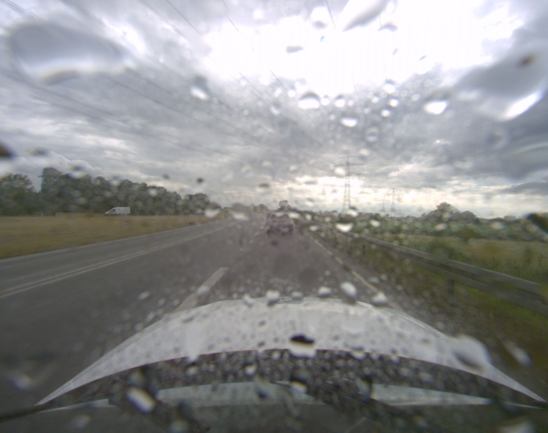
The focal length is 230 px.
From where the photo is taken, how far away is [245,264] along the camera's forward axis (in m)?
6.71

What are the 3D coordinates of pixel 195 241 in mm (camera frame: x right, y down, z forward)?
(-4290, 1347, 12652)

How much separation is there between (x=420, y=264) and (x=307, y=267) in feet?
9.00

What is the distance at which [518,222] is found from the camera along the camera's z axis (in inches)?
1633

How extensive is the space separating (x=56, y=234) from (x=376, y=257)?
22203 millimetres

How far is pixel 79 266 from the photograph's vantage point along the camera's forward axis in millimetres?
7052

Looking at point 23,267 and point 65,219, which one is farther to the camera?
point 65,219

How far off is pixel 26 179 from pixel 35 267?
333 ft

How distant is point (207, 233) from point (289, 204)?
6902mm

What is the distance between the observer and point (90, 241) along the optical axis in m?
13.9

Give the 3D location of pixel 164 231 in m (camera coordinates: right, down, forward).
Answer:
(-9.60, 1.27, 20.48)

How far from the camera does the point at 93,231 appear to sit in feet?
66.6

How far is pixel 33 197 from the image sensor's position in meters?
65.3

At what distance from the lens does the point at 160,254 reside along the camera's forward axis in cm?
876

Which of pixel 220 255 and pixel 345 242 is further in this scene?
pixel 345 242

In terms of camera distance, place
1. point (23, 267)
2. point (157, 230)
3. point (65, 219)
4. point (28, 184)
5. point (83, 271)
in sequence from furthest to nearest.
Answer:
1. point (28, 184)
2. point (65, 219)
3. point (157, 230)
4. point (23, 267)
5. point (83, 271)

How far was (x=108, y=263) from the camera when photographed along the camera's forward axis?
290 inches

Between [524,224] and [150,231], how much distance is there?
2427 inches

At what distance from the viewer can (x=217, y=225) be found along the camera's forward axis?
88.1ft

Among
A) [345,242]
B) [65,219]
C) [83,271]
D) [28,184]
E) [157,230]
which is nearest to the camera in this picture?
[83,271]

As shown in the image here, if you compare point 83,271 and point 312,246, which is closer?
point 83,271

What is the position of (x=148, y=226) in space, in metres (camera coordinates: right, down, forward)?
(-14.70, 1.09, 27.21)

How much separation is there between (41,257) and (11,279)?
3.49 m
